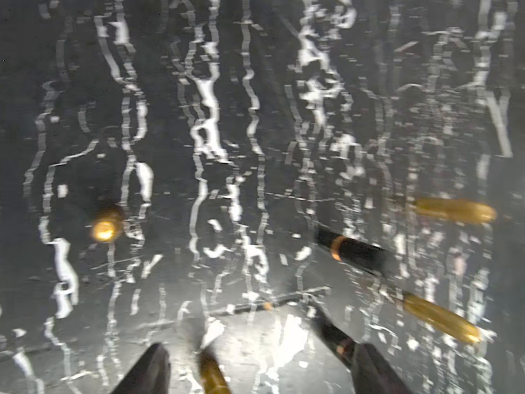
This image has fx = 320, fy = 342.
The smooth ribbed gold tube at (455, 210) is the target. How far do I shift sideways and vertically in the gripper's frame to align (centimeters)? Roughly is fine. right 17; down 7
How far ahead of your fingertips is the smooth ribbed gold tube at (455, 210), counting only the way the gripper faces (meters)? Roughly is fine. 0.19
